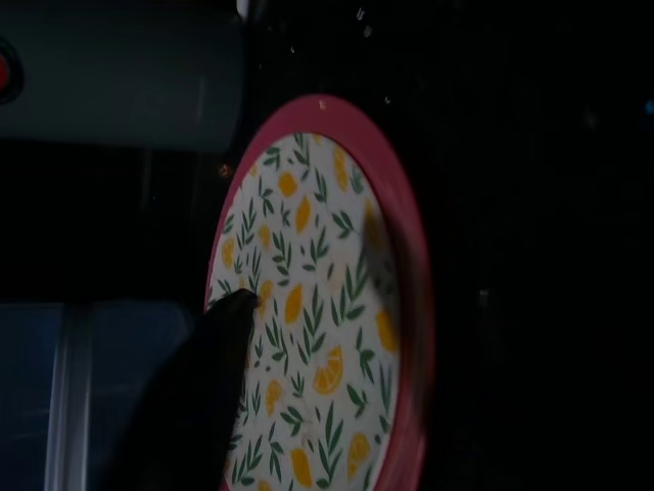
Give me the range from the camera to the plate at (307, 328).

approximately 6.6 inches

Tell me the distance from the viewpoint to the surface at (411, 351).

approximately 4.8 inches

Which one is closer up, the surface at (342, 148) or the surface at (268, 158)?

the surface at (342, 148)

